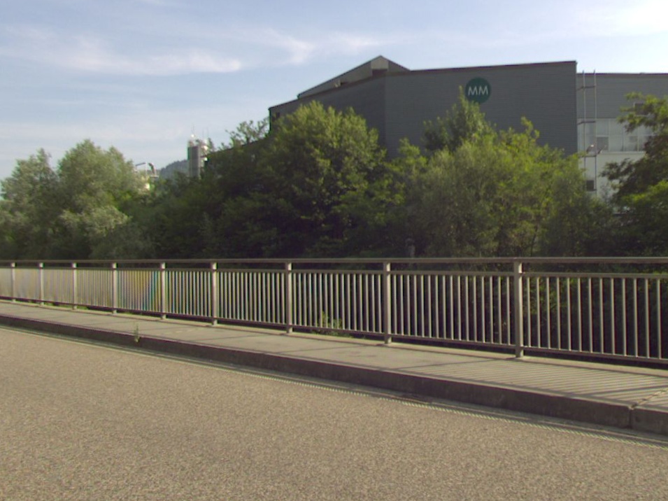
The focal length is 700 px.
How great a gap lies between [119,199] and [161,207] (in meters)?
4.94

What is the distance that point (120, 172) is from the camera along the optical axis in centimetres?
7665

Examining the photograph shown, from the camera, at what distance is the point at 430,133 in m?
45.7

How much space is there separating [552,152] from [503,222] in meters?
5.93

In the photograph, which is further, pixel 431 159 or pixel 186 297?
pixel 431 159

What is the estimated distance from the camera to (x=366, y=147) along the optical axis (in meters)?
49.2

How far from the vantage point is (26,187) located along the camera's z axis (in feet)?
236

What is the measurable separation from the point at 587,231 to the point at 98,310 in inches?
837

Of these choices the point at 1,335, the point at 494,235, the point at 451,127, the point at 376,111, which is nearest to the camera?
the point at 1,335

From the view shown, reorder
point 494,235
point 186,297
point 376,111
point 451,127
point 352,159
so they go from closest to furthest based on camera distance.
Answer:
point 186,297
point 494,235
point 451,127
point 352,159
point 376,111

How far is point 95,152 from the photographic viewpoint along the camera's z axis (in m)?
75.7

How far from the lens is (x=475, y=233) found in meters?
35.2

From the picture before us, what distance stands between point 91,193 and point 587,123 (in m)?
48.4

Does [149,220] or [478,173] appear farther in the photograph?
[149,220]

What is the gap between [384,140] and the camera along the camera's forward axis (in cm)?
5466

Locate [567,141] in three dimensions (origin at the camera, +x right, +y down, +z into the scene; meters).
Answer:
(17.64, -7.96, 50.88)

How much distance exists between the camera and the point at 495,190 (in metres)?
37.2

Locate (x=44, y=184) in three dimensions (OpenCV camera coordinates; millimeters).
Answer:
(-29084, -6588, 74788)

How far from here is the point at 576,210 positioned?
3094 cm

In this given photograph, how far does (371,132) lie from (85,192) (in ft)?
110

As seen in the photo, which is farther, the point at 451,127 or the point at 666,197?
the point at 451,127

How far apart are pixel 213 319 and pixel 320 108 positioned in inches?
1655

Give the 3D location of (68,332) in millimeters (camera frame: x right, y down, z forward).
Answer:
(-5104, 1544, 14310)
